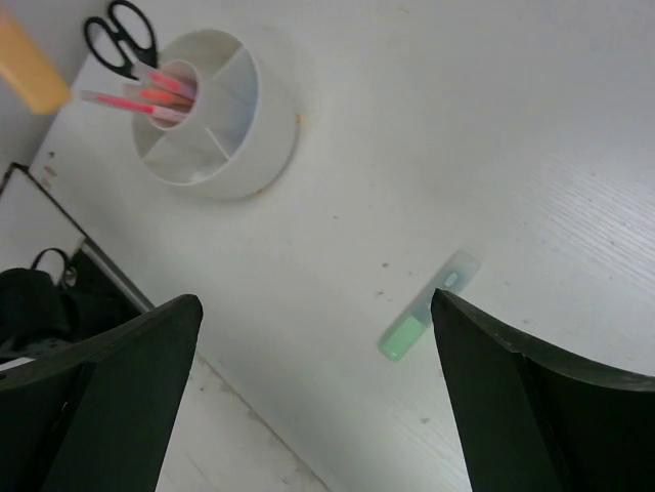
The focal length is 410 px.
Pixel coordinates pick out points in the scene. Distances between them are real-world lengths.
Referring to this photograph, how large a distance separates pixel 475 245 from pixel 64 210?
0.544 m

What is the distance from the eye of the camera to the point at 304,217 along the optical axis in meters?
0.420

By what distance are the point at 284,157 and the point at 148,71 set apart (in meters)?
0.139

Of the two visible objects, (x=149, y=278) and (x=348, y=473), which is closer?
(x=348, y=473)

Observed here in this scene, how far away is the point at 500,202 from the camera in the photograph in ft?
1.150

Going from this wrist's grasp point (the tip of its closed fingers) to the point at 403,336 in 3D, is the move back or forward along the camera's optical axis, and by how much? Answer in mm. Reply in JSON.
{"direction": "forward", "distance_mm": 222}

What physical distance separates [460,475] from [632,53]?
376 mm

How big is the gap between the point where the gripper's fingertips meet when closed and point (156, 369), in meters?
0.059

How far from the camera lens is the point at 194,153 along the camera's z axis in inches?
14.94

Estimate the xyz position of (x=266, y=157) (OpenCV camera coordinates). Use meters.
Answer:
(-0.059, -0.086, 0.380)

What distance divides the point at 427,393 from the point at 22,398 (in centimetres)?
34.3

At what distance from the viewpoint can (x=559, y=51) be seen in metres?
0.343

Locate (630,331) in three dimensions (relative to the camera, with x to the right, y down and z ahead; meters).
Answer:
(0.233, 0.064, 0.308)

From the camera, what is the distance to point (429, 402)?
1.179 feet

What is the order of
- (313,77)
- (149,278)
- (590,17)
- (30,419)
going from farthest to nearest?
(149,278) > (313,77) > (590,17) > (30,419)

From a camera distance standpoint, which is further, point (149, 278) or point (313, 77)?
point (149, 278)

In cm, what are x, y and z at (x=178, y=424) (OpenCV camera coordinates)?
(-17.2, 20.1, 45.8)

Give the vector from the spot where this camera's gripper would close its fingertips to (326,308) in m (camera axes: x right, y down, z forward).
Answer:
(0.003, 0.040, 0.254)

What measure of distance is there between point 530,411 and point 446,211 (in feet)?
1.002

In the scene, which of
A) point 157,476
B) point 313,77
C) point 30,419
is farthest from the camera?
point 313,77

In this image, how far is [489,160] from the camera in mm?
357

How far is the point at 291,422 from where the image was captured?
0.408 meters

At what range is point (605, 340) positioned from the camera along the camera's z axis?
0.313 m

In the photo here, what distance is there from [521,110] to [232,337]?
361mm

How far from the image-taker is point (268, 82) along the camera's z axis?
1.169ft

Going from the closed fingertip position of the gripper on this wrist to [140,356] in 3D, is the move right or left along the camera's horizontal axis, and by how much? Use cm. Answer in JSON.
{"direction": "left", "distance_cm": 4.3}

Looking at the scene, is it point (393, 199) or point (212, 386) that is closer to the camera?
point (393, 199)
